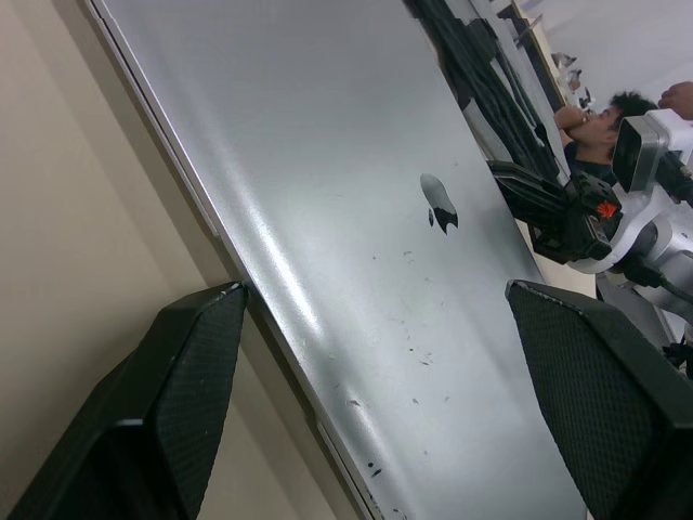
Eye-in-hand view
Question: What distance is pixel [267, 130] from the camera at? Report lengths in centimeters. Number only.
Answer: 11.2

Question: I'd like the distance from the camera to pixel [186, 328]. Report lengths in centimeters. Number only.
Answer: 7.3

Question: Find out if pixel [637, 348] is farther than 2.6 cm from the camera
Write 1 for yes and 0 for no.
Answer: 1

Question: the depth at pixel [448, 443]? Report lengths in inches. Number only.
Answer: 4.9

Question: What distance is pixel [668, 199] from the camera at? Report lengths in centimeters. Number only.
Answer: 27.8

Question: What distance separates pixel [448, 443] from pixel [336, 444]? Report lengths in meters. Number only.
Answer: 0.041

